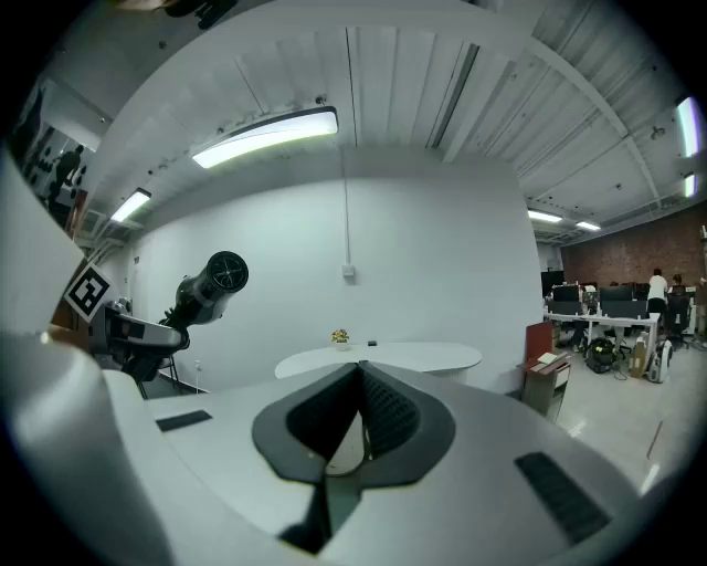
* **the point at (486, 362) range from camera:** 1.2 m
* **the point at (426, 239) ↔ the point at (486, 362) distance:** 1.2 m
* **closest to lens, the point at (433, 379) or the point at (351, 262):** the point at (433, 379)
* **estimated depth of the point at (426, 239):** 1.3 m
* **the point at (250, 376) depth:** 1.3 m
